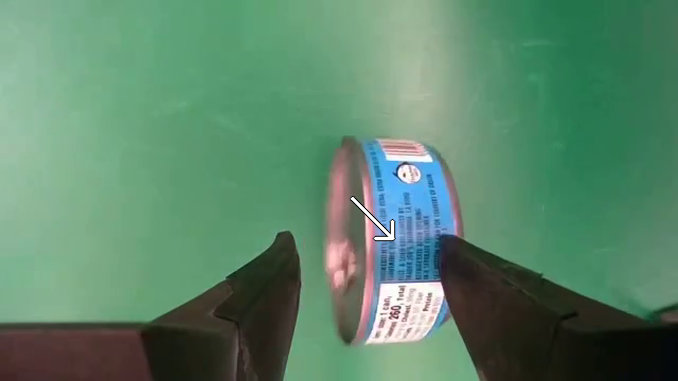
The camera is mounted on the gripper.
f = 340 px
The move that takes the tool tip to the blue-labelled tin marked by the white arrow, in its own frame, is 0.4cm right, 0.8cm up and 0.8cm back.
